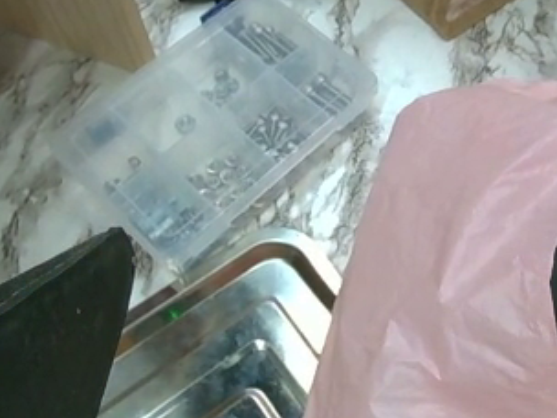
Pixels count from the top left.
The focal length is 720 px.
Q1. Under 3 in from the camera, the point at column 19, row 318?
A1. No.

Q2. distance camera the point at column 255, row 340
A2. 19 in.

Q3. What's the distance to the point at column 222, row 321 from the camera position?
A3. 19 in.

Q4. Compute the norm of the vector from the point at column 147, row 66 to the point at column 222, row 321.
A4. 8 in.

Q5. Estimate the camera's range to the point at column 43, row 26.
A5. 23 in.

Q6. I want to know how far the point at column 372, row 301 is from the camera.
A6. 15 in.

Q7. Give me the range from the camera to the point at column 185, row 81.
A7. 21 in.

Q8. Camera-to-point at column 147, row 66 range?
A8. 22 in.

